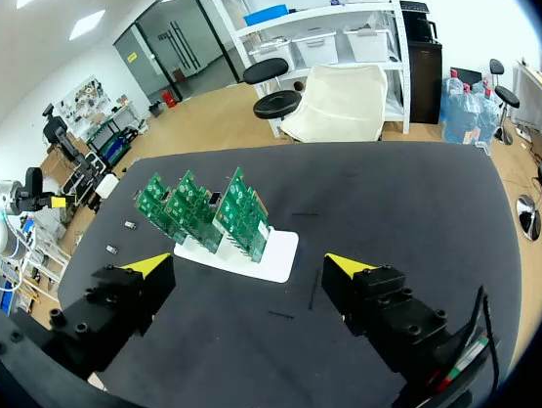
<question>At what distance from the camera does pixel 146,189 appear?</question>
<answer>About 26.0cm.</answer>
<question>Estimate the distance from the camera to pixel 166,164.</question>
<answer>About 59.6cm.</answer>
<question>Is pixel 264,51 or is pixel 197,102 the farther one from the camera?</question>
<answer>Pixel 197,102.</answer>
<question>closest to cam between pixel 142,139 and pixel 275,108?</question>
<answer>Pixel 275,108.</answer>
<question>Pixel 161,247 — depth?</question>
<answer>About 38.7cm.</answer>
<question>Kindly provide the distance between pixel 275,108 and pixel 142,139.</question>
<answer>About 325.0cm.</answer>
<question>How far is pixel 161,247 from pixel 146,189?</question>
<answer>About 17.7cm.</answer>
